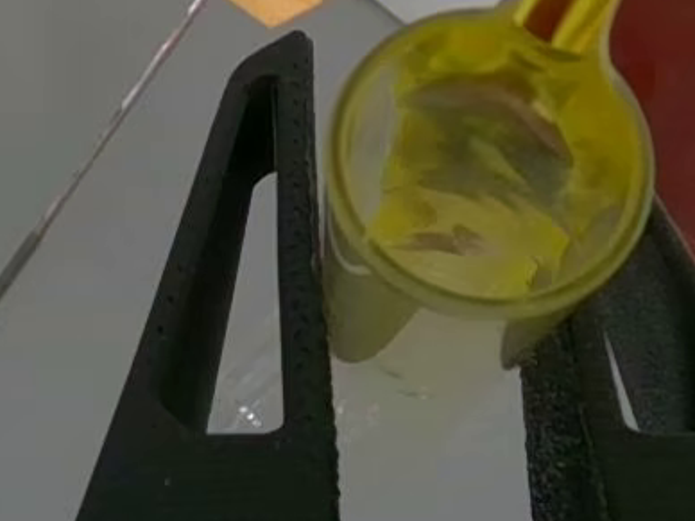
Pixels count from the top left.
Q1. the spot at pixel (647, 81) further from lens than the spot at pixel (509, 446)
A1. no

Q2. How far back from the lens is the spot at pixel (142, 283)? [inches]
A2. approximately 17.5 in

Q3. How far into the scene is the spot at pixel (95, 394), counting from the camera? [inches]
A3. approximately 17.5 in

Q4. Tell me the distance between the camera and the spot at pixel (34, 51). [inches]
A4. approximately 16.6 in

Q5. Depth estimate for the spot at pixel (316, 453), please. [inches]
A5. approximately 3.2 in

